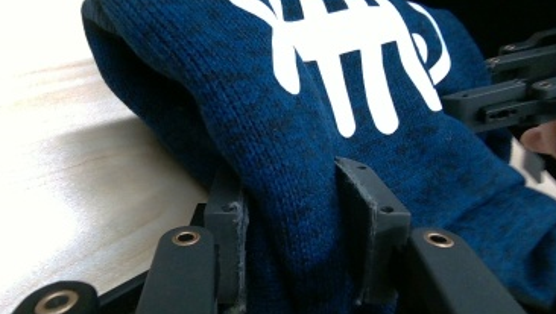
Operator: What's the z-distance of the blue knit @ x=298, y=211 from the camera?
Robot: Depth: 82 mm.
